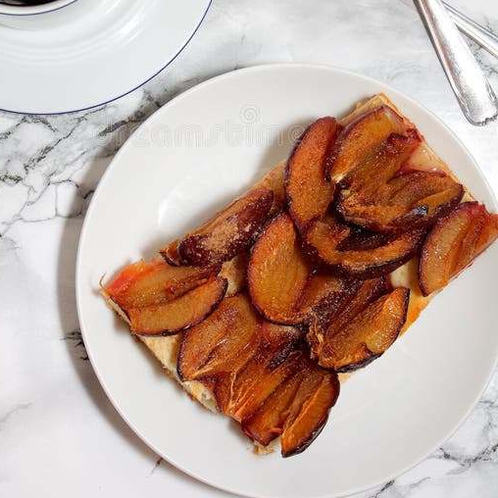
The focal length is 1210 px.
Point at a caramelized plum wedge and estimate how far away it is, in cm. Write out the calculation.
Position in the image: (401, 201)
Endpoints: (338, 212), (463, 190)
Apparent size = sqrt((463 - 338)^2 + (212 - 190)^2) = 127 px
True size ≈ 5.4 cm
Depth = focal length * true size / apparent size = 1210 * 5.4 / 127 = 51.4 cm
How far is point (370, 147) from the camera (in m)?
0.519
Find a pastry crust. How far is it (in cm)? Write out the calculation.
Position in the image: (240, 262)
Endpoints: (164, 368), (431, 150)
Apparent size = sqrt((431 - 164)^2 + (368 - 150)^2) = 345 px
True size ≈ 14.9 cm
Depth = focal length * true size / apparent size = 1210 * 14.9 / 345 = 52.3 cm
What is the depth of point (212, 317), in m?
0.511
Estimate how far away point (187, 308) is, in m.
0.503
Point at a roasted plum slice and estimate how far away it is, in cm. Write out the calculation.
Position in the image: (357, 248)
Endpoints: (303, 244), (415, 252)
Apparent size = sqrt((415 - 303)^2 + (252 - 244)^2) = 112 px
True size ≈ 4.7 cm
Depth = focal length * true size / apparent size = 1210 * 4.7 / 112 = 50.8 cm
